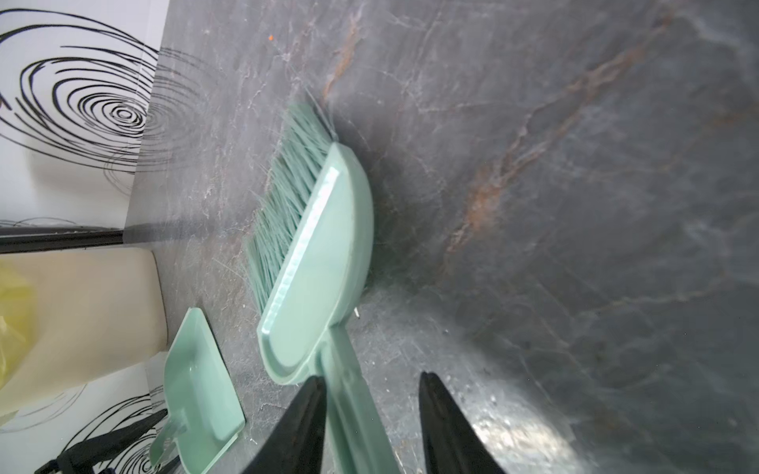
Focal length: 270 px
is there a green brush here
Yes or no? Yes.
